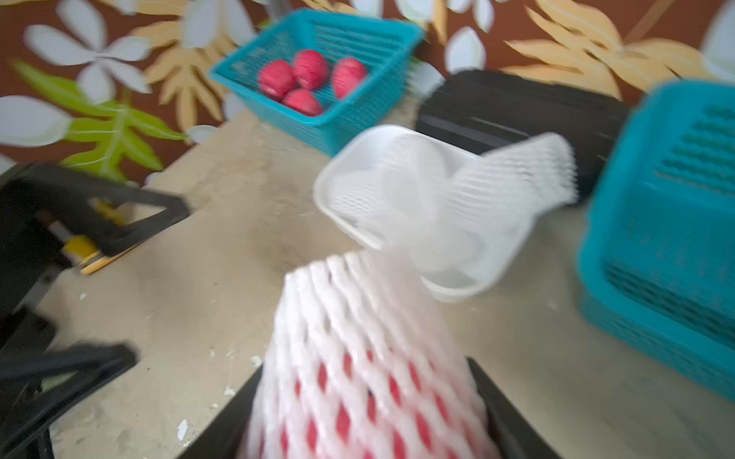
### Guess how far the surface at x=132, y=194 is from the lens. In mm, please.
~164 millimeters

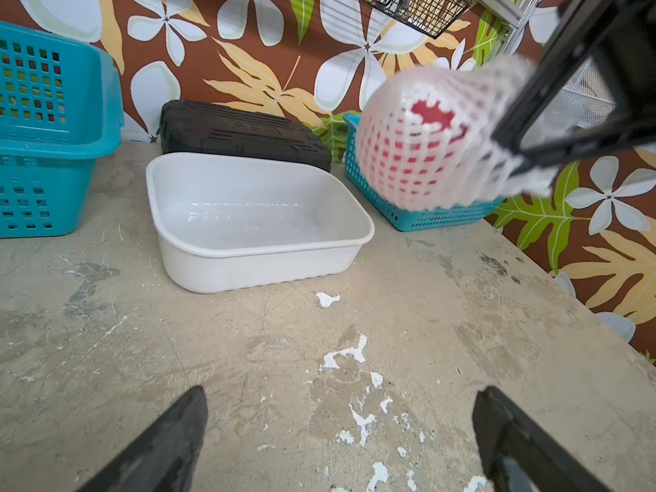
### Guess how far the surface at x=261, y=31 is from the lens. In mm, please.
~474 millimeters

